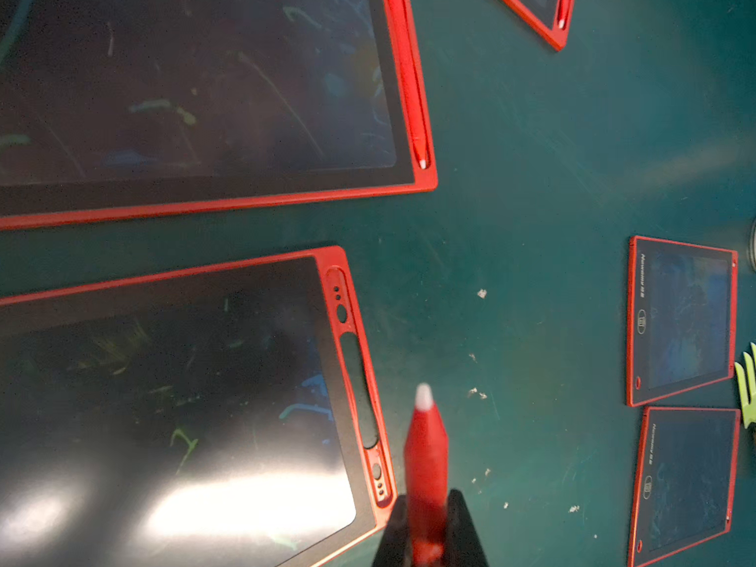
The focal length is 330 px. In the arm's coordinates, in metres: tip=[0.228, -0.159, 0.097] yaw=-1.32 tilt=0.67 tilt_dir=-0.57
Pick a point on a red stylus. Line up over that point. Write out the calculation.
Red stylus: at (425, 451)
Where the gripper would land: (343, 413)
Offset right in the image ~ -0.008 m (measured parallel to the ground, though from here the point appears right of the landing spot)
Offset up in the image ~ 0.020 m (measured parallel to the ground, though from here the point appears below the landing spot)
Image right, in the arm's axes = (cos(yaw), sin(yaw)) = (cos(-1.32), sin(-1.32)) = (0.248, -0.969)
Image up, in the arm's axes = (-sin(yaw), cos(yaw)) = (0.969, 0.248)
Move = offset right * image right + offset up * image up = -0.008 * (0.248, -0.969) + 0.020 * (0.969, 0.248) = (0.017, 0.013) m
New position = tip + move = (0.228, -0.159) + (0.017, 0.013) = (0.245, -0.146) m
Distance to move = sqrt(0.017**2 + 0.013**2) = 0.021 m
Lined up before moving (within 0.02 m)? 0.021 >= 0.02, so no
